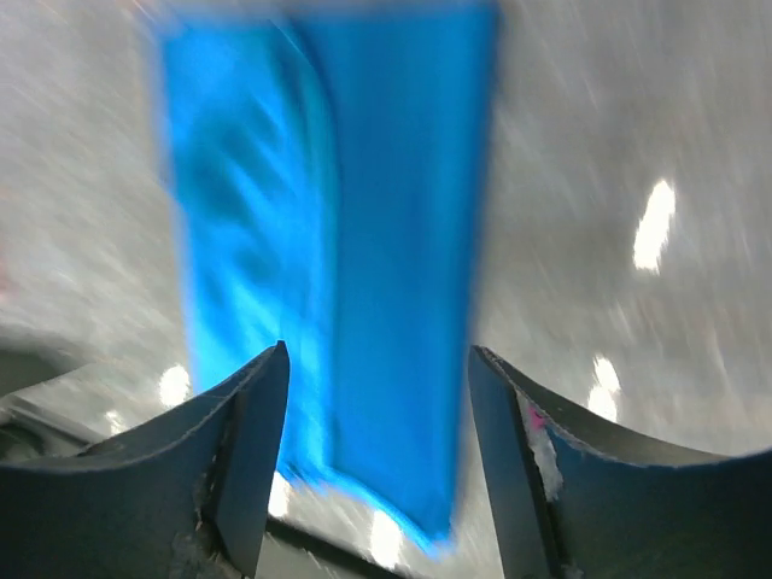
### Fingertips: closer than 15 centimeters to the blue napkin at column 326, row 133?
yes

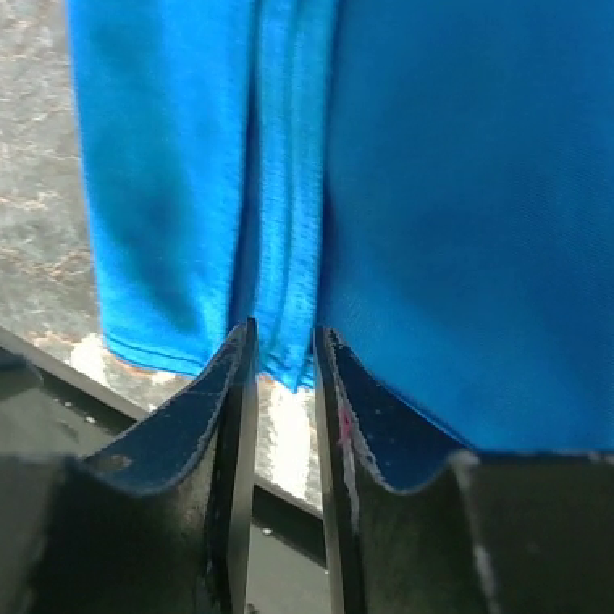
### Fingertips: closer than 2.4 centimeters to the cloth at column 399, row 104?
no

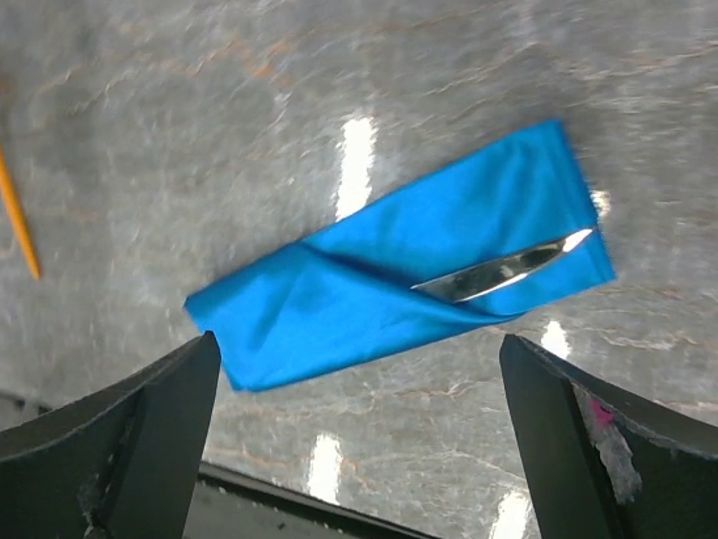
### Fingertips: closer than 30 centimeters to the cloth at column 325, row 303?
yes

